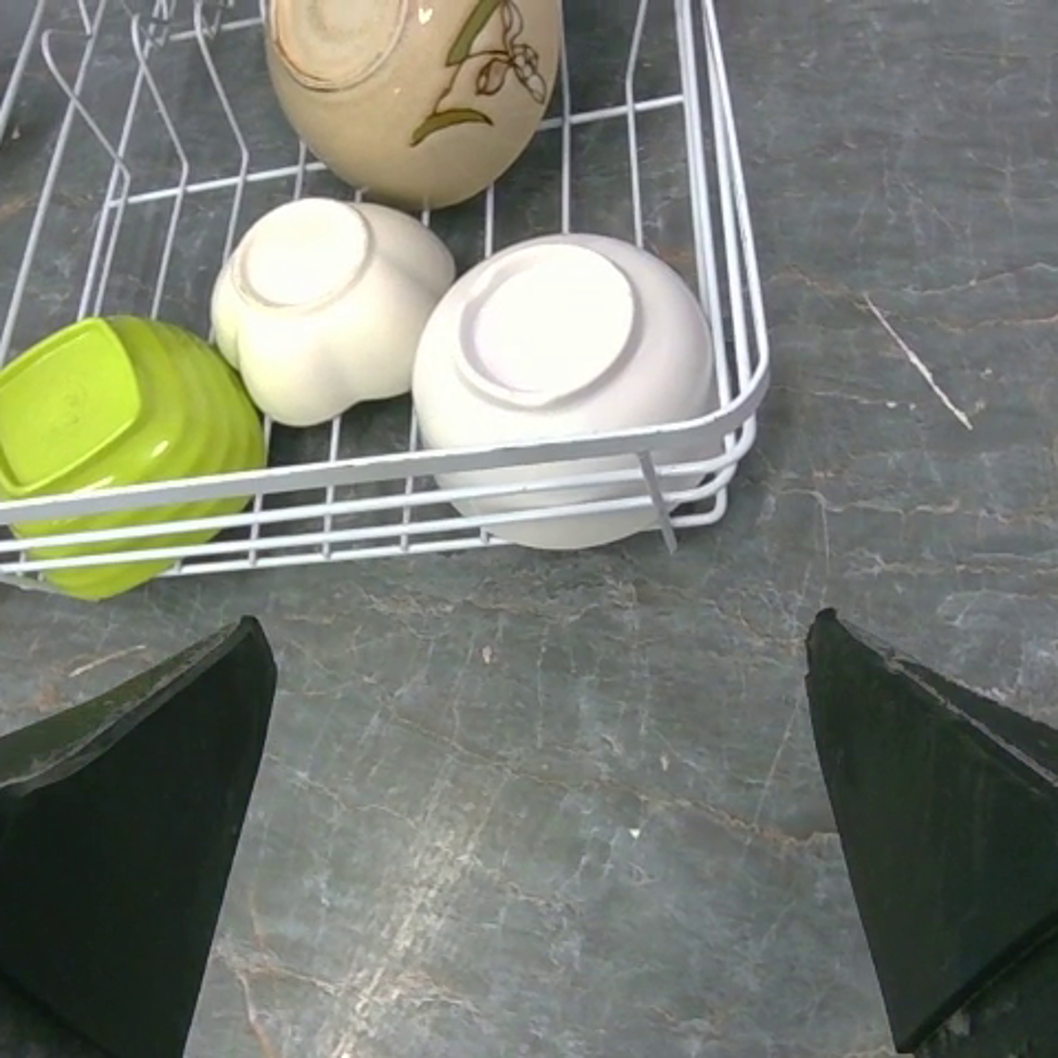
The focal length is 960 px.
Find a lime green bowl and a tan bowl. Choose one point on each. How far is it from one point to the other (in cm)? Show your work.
Lime green bowl: at (120, 408), depth ≈ 32.9 cm
Tan bowl: at (411, 78), depth ≈ 33.2 cm
Gap in the image plane ≈ 15.3 cm
Depth gap = 33.2 − 32.9 = 0.3 cm
Straight-line distance = √(gap in the image plane² + depth gap²) = √(15.3² + 0.3²) = 15.3 cm
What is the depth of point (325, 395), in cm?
35.3
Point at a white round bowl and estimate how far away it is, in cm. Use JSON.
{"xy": [567, 340], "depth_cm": 29.1}
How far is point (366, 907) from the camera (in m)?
0.312
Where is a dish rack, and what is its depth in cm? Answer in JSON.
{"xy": [230, 166], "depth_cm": 47.6}
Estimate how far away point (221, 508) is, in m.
0.346
